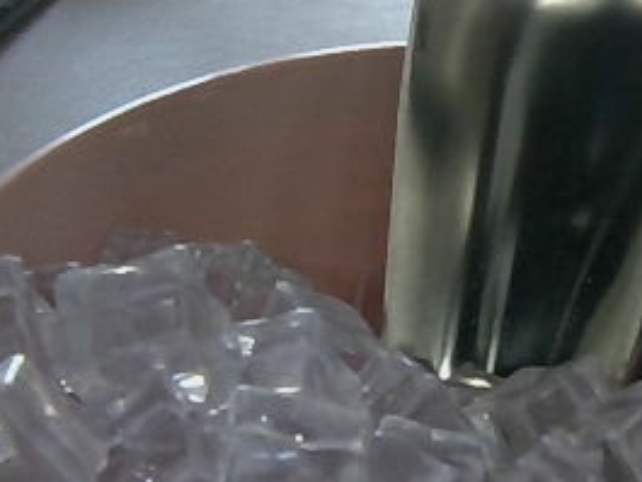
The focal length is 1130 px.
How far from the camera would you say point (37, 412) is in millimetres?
203

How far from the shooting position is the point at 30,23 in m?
0.540

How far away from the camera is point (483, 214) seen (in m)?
0.239

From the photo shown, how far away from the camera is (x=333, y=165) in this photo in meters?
0.287

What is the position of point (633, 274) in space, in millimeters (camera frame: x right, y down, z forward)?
(65, 7, 228)

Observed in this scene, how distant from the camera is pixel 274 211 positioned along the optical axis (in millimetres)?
286

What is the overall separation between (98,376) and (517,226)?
0.089m

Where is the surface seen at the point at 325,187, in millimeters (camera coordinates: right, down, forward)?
(1, -14, 288)

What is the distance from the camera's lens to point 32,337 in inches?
8.84

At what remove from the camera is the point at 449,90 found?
9.38 inches

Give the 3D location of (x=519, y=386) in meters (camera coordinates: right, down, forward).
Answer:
(0.041, 0.030, 0.231)

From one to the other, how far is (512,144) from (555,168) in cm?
1.0

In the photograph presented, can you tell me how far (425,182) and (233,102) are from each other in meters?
0.054

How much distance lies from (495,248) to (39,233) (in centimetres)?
9.6

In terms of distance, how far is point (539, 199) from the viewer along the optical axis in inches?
9.10

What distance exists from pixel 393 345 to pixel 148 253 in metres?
0.059

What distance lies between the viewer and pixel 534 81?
22.5 centimetres

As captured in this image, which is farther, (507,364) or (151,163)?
(151,163)

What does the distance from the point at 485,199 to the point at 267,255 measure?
0.212ft

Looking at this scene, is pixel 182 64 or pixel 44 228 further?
pixel 182 64

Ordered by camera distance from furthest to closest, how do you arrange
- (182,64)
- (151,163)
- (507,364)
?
(182,64), (151,163), (507,364)

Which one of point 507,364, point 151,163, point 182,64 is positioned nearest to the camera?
point 507,364
